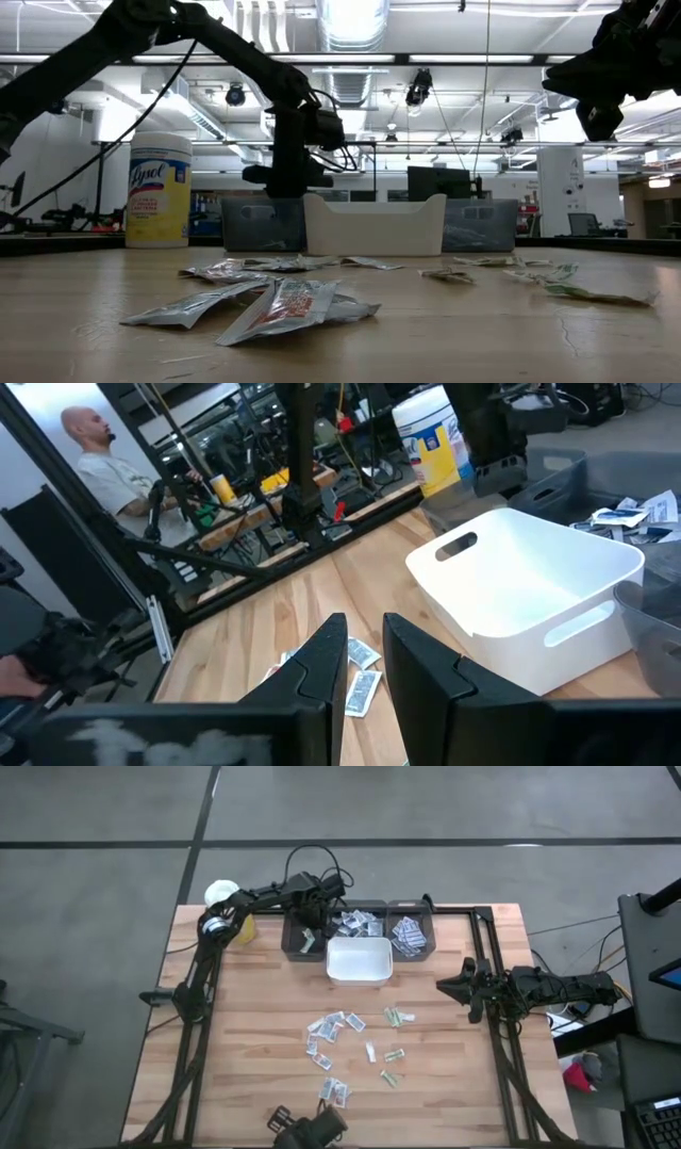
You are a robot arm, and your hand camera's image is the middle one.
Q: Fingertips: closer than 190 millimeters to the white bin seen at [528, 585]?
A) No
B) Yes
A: A)
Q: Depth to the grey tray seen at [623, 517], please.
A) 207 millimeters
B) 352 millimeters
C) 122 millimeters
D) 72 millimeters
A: B)
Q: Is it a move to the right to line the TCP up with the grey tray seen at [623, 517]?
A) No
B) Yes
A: B)
